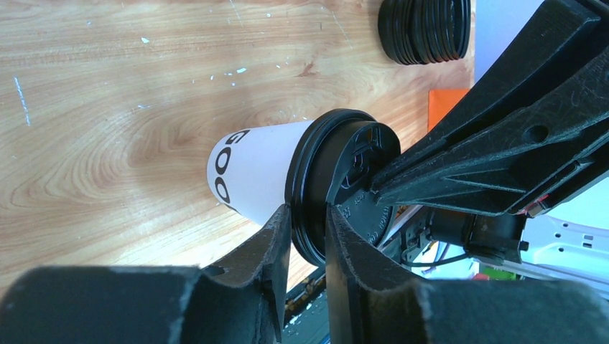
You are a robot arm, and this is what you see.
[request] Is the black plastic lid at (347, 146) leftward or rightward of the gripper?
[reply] My answer: right.
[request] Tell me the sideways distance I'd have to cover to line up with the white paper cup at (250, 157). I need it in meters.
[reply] Should be 0.034m to the left.
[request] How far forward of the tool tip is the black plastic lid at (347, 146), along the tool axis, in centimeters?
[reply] 2.2cm in the pointing direction.
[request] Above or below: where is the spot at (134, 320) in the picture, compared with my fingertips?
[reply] The spot at (134, 320) appears below the fingertips in the picture.
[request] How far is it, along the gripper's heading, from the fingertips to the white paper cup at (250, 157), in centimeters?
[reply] 4.3cm forward.
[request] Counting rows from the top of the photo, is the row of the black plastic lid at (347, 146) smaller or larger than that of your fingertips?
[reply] The row number is smaller for the black plastic lid at (347, 146).
